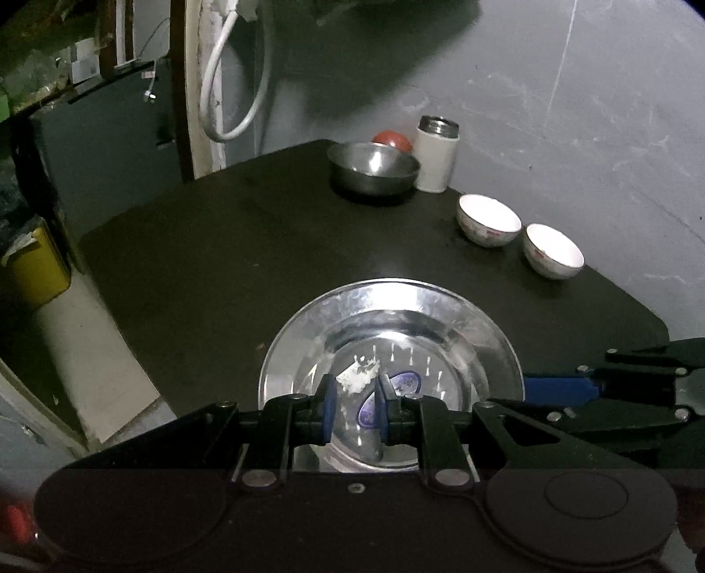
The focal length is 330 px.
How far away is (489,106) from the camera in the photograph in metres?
0.38

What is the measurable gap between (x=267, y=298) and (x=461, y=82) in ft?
1.32

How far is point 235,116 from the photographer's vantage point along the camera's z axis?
62.9cm

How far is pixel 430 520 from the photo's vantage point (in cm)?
4.7

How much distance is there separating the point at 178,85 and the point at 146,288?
60.5cm

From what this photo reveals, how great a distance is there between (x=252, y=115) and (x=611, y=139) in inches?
25.72

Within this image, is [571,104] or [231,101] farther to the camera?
[231,101]

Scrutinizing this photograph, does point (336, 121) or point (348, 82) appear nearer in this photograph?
point (348, 82)

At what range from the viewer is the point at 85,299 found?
1113 millimetres

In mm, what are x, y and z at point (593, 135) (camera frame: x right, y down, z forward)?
(309, -219, 304)

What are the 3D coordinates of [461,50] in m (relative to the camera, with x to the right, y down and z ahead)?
(0.149, -0.360, 0.347)

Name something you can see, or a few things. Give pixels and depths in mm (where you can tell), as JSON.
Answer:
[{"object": "yellow bin", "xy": [37, 269]}, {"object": "shiny steel plate", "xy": [392, 326], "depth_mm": 213}, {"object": "red ball", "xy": [392, 139], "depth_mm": 454}, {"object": "white hose", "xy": [206, 88], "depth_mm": 429}, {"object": "white flask", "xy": [436, 154], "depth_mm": 422}, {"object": "steel bowl", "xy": [374, 167]}]

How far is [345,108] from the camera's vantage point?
0.53m

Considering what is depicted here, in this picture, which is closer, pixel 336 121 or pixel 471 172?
pixel 471 172

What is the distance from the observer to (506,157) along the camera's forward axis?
0.41 meters

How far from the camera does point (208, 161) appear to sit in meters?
0.68

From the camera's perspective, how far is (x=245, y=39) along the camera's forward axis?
1.614 ft

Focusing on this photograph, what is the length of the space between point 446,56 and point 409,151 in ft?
0.54
